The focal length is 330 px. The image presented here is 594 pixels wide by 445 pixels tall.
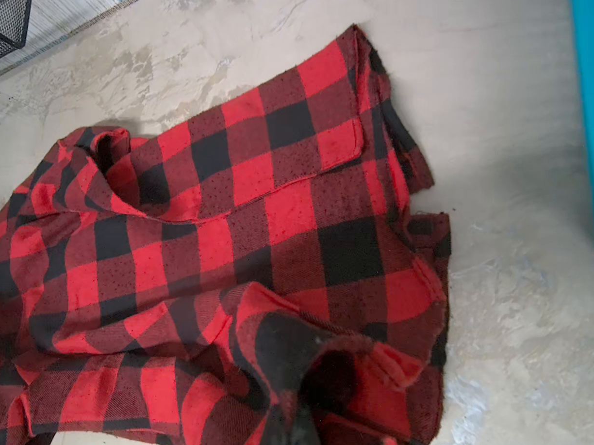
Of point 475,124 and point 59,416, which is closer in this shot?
point 475,124

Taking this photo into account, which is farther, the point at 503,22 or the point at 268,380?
the point at 503,22

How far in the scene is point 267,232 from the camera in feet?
0.82

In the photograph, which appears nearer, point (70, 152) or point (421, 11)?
point (421, 11)

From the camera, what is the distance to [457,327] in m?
0.20

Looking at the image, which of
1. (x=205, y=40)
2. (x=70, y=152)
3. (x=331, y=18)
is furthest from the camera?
(x=205, y=40)

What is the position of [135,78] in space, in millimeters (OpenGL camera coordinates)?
(-201, 167, -410)

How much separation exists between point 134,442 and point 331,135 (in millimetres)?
302

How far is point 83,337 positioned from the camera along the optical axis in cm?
28.2

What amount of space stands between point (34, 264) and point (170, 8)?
1.061ft

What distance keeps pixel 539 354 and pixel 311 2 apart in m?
0.32

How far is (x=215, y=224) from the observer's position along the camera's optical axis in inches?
10.76

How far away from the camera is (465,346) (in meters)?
0.20

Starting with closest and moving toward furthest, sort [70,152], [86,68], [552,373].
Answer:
1. [552,373]
2. [70,152]
3. [86,68]

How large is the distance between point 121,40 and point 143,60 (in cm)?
7.0

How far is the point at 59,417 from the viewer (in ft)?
0.82

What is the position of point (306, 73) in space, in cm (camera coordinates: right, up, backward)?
(0.7, 11.5, -27.9)

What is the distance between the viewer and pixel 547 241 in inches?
7.67

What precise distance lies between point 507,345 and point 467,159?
11.1 cm

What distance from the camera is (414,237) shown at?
8.38 inches

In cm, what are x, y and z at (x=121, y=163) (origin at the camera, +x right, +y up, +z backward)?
(-18.0, 5.6, -33.3)

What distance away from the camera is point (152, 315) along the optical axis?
0.854 feet

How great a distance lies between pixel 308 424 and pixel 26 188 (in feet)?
1.47
